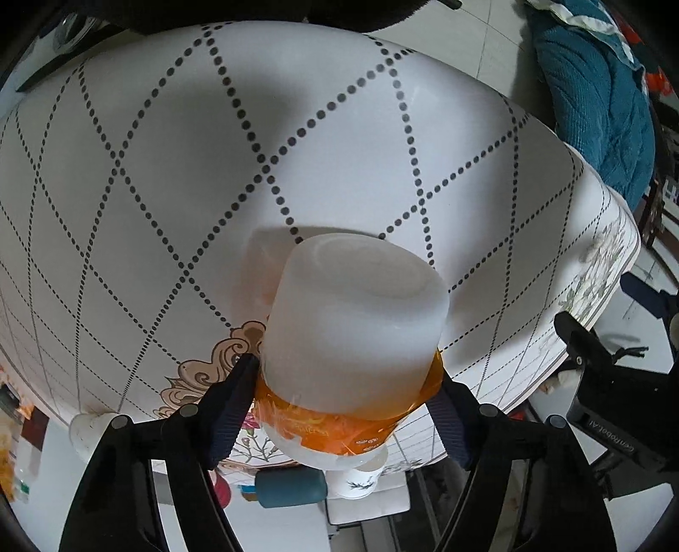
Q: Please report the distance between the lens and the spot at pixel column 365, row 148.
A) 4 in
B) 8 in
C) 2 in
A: A
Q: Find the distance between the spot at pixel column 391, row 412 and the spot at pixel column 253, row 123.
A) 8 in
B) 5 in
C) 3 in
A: B
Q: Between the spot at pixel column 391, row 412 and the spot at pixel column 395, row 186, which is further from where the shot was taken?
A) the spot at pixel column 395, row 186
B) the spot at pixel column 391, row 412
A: A
